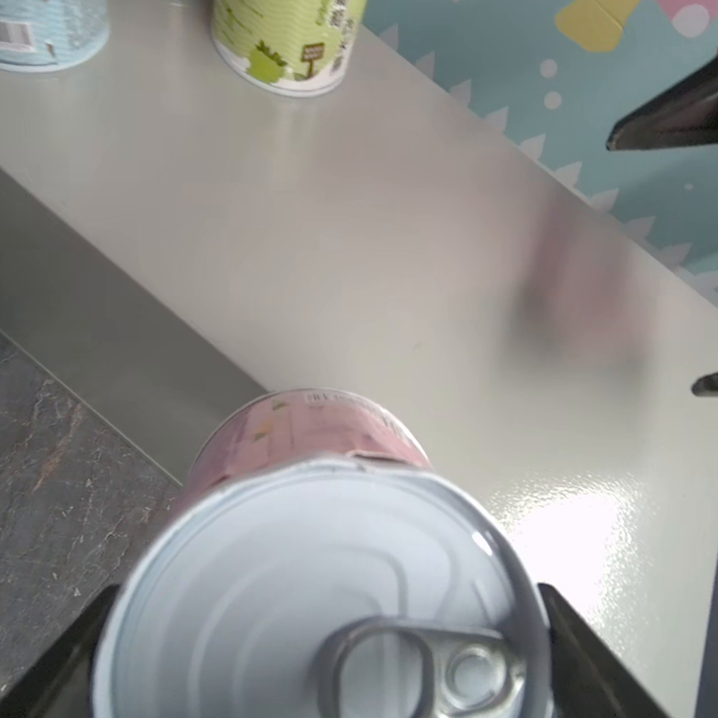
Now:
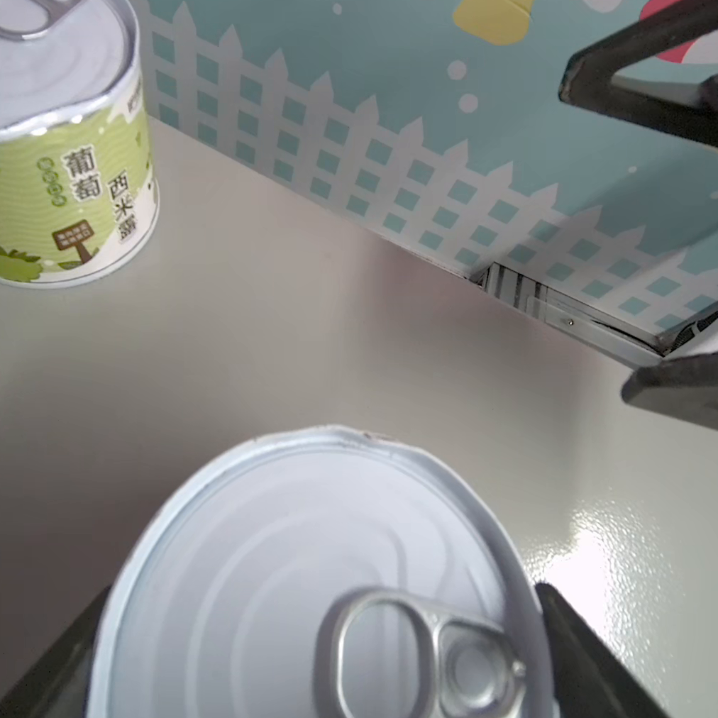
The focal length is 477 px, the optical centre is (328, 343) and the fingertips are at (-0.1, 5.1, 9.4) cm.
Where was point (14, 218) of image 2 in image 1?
[291, 25]
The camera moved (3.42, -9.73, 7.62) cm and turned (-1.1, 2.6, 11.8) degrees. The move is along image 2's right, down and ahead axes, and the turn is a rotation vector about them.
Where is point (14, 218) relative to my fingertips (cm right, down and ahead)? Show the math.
In image 1: (291, 25)
Lens distortion: small, but non-square pixels can throw off triangulation
Estimated depth ≈ 13.4 cm
Right of the camera ≈ -8.9 cm
Down from the camera ≈ -3.3 cm
Offset = (right, down, depth) - fingertips = (-8.9, -3.3, 13.4) - (-0.1, 5.1, 9.4) = (-8.8, -8.4, 4.0) cm
Between the fingers? no
